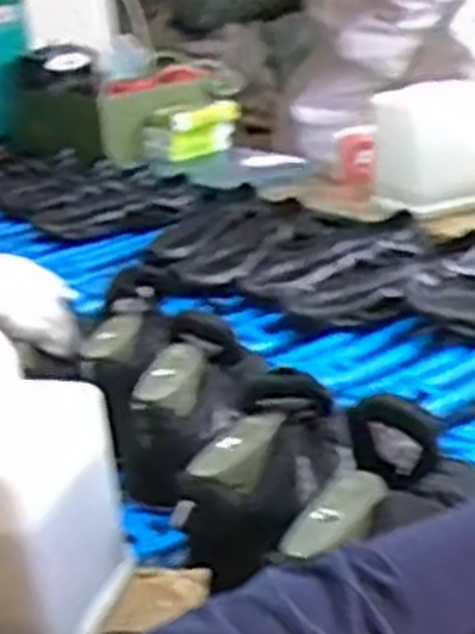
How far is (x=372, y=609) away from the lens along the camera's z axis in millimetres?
473

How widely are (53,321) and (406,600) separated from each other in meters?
0.626

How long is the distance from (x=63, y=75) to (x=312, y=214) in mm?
792

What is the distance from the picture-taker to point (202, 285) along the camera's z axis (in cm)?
138.1

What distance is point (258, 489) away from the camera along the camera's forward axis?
2.509 feet

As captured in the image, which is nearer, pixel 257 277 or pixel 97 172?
pixel 257 277

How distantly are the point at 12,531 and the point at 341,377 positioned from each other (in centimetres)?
60.0

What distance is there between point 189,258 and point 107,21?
97.3 centimetres

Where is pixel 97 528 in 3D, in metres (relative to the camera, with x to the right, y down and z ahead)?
(-0.098, 0.148, 0.722)

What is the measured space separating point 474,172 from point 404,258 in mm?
156

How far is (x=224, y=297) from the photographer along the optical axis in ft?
4.536

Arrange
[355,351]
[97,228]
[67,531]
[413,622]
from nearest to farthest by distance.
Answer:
[413,622], [67,531], [355,351], [97,228]

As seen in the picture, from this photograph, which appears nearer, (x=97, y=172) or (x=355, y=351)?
(x=355, y=351)

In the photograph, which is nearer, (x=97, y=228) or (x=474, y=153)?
(x=474, y=153)

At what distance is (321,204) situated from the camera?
159.0cm

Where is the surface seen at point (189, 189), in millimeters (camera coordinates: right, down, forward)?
(-81, -210, 1806)

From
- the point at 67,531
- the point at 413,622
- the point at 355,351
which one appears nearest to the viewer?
the point at 413,622

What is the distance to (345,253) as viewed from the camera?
145.5cm

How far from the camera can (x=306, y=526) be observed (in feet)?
2.202

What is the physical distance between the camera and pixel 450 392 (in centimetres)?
113.3

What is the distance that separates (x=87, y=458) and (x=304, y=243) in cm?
87.5

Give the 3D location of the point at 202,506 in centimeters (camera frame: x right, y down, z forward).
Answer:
(-2.5, 13.8, 75.8)

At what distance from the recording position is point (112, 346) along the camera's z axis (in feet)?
3.331
